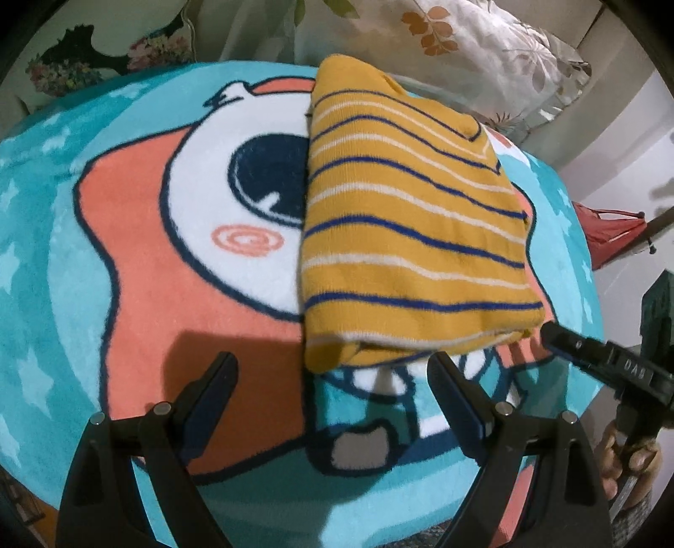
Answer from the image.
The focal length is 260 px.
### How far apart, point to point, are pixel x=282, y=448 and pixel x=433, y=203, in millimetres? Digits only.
169

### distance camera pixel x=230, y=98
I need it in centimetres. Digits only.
19.5

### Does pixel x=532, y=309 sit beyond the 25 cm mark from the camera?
No.

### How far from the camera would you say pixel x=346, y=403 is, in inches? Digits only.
5.6

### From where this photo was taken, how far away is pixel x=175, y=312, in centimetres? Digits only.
13.1

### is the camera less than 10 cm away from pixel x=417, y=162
No.

